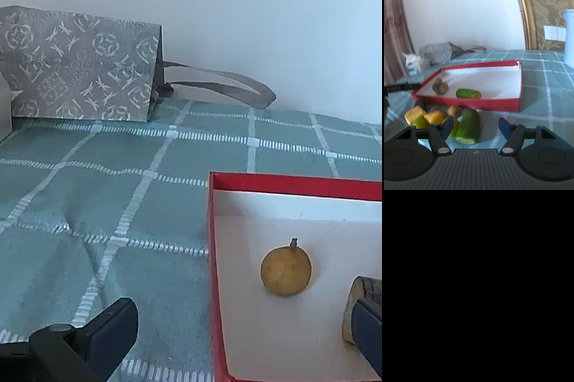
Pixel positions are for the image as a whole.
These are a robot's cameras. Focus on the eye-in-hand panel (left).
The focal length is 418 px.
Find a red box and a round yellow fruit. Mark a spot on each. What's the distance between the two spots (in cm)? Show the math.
Red box: pixel (361, 188), depth ~ 33.0 cm
Round yellow fruit: pixel (286, 272), depth ~ 23.4 cm
Gap across the image ~ 8.8 cm
Depth gap = 33.0 - 23.4 = 9.6 cm
Distance = sqrt(gap across the image**2 + depth gap**2) = sqrt(8.8**2 + 9.6**2) = 13.0 cm
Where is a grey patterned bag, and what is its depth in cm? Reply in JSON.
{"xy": [56, 74], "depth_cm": 43.5}
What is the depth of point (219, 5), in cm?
69.1
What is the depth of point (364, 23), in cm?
70.9
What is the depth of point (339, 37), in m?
0.722
